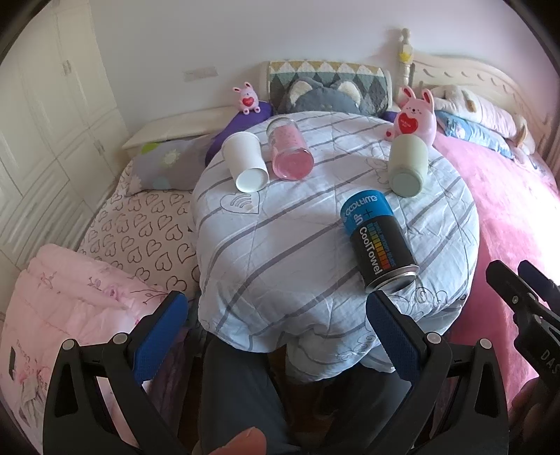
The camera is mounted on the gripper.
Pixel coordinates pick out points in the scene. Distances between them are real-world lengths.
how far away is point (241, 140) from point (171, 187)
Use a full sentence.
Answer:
The real-world distance between point (171, 187) and point (241, 140) is approximately 90.5 cm.
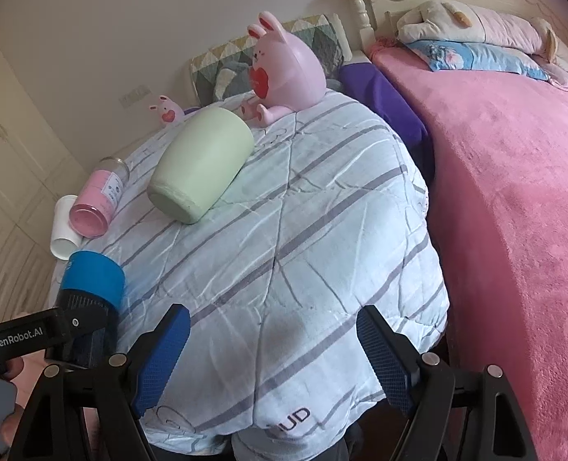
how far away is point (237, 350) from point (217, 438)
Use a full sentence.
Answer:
The real-world distance between point (217, 438) and point (237, 350) is approximately 24.5 cm.
